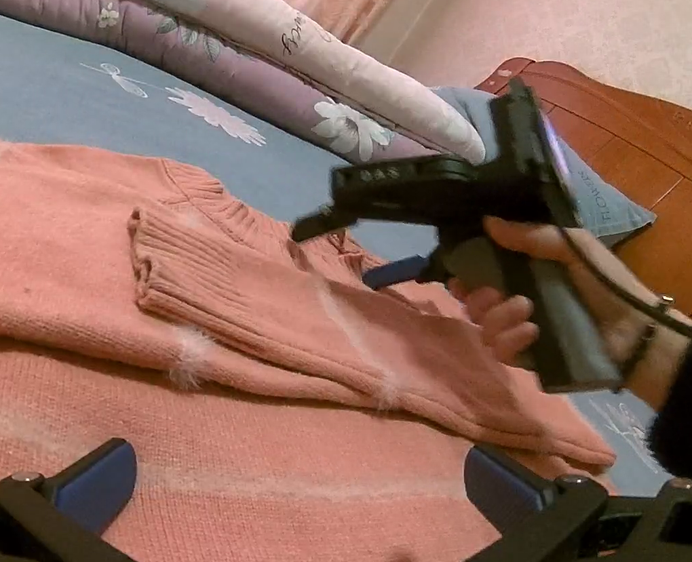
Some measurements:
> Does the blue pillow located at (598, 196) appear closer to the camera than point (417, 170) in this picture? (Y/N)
N.
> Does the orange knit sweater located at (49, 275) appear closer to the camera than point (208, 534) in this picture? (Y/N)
N.
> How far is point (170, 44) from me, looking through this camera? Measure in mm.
Roughly 691 mm.
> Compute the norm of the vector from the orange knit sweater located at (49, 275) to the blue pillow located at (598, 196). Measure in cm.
Roughly 112.4 cm.
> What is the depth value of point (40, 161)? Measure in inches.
Roughly 8.7 in.
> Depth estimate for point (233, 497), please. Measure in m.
Roughly 0.142 m.
